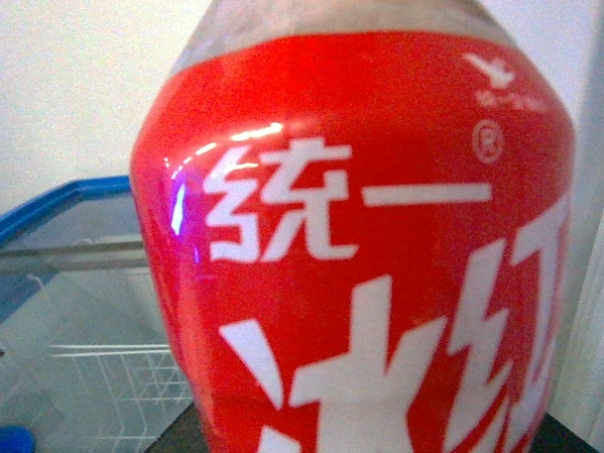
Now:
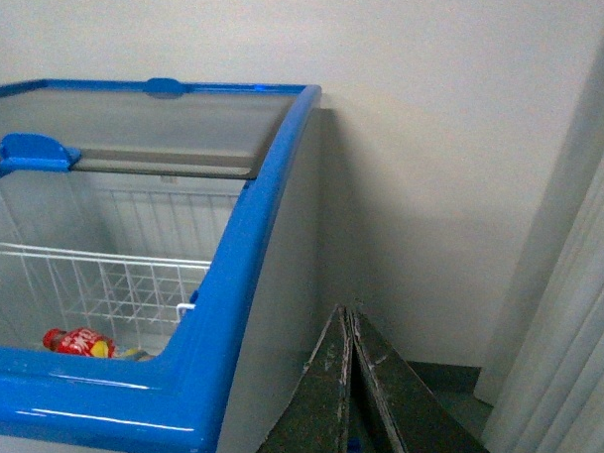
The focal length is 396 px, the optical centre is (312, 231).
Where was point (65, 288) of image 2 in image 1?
[115, 381]
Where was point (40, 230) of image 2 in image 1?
[87, 329]
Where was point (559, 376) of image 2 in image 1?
out of view
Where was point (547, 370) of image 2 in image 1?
[597, 402]
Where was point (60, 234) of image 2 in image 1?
[105, 328]
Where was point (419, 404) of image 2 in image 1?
on the gripper
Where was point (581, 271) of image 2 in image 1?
out of view
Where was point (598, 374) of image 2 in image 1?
out of view
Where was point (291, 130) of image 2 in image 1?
hidden
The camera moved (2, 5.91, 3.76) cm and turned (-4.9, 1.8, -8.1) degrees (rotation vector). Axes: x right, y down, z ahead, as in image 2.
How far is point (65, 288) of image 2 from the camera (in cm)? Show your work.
Match in image 1: (115, 381)
Lens distortion: small
With the camera's turn undone = (115, 381) rotated by (4.9, -1.8, 8.1) degrees = (88, 316)
Parallax in y = 316 − 288 = 28 px
Pixels from centre = 316 − 231 = 85 px
Depth = (focal length × move down − pixels from centre × move ahead) / parallax = (396 × 5.91 − 85 × 3.76) / 28 = (2340.36 − 319.6) / 28 = 2020.76 / 28 = 72.2 cm
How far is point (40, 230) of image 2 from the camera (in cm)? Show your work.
Match in image 1: (87, 329)
Lens distortion: small
With the camera's turn undone = (87, 329) rotated by (4.9, -1.8, 8.1) degrees = (64, 262)
Parallax in y = 262 − 230 = 32 px
Pixels from centre = 262 − 231 = 31 px
Depth = (focal length × move down − pixels from centre × move ahead) / parallax = (396 × 5.91 − 31 × 3.76) / 32 = (2340.36 − 116.56) / 32 = 2223.8 / 32 = 69.5 cm
